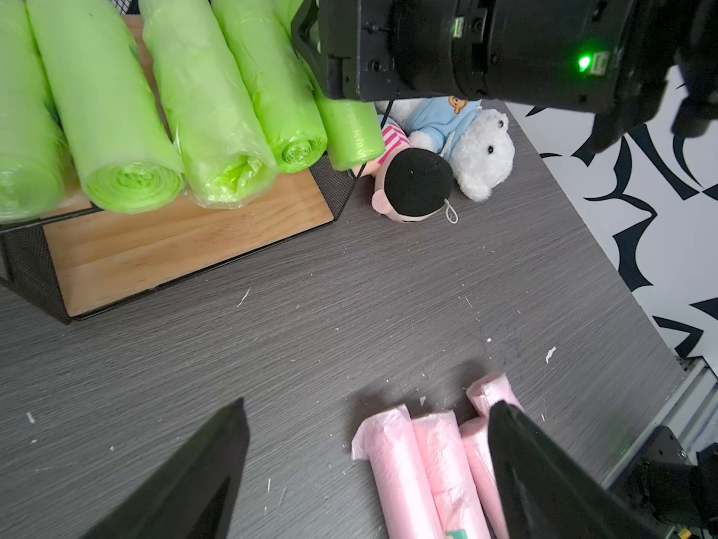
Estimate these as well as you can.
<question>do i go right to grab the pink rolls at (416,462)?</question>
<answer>yes</answer>
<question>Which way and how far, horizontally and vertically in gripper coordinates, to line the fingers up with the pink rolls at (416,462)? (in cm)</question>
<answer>right: 5.2 cm, then down: 22.9 cm</answer>
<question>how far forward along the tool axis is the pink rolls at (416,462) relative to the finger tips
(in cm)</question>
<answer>12.4 cm</answer>
